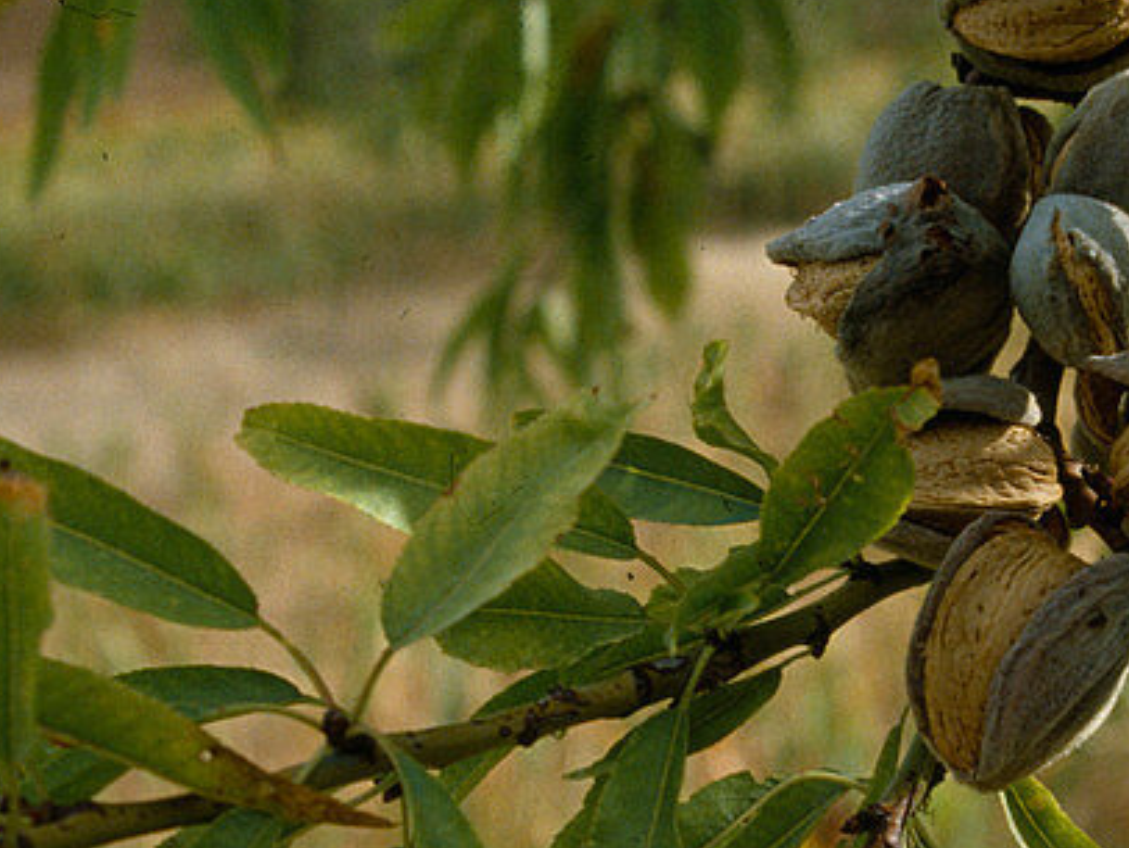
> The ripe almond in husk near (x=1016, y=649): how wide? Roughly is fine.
Around 3cm
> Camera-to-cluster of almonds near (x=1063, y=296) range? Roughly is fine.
Around 47cm
